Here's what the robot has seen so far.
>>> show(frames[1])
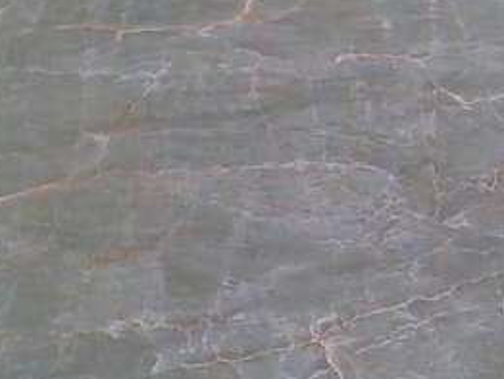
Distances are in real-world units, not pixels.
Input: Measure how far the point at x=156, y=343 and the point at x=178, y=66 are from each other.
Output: approx. 12.1 cm
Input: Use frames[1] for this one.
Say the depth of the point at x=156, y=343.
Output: approx. 20.5 cm
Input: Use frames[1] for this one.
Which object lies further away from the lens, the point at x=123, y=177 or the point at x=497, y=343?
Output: the point at x=123, y=177
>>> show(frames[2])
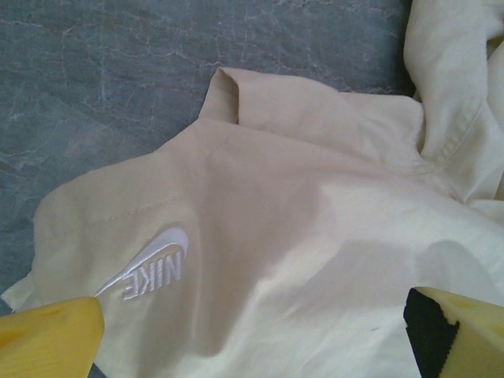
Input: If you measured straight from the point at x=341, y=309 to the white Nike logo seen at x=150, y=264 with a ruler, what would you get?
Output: approx. 10.5 cm
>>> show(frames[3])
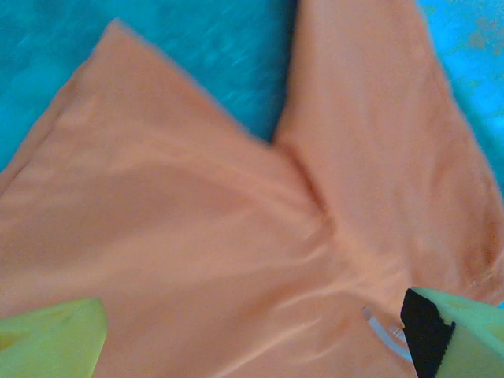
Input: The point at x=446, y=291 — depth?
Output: approx. 43.0 cm
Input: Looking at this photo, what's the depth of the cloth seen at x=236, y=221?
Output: approx. 26.8 cm
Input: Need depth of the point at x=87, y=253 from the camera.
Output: approx. 21.2 cm
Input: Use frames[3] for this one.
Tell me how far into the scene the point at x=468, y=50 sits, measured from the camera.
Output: approx. 42.1 cm
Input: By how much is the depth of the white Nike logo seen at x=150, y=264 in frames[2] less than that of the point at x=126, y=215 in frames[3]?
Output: 7.1 cm
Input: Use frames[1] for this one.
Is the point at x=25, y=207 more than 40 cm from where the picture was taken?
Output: no
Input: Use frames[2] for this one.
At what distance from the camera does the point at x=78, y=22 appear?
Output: approx. 16.7 cm
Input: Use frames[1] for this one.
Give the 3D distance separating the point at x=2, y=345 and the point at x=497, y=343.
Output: approx. 13.4 cm
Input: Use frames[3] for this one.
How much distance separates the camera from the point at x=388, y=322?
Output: approx. 36.9 cm
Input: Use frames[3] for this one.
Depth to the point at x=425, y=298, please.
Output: approx. 8.1 cm
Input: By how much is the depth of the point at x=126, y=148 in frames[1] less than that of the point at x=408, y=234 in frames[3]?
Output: 12.4 cm
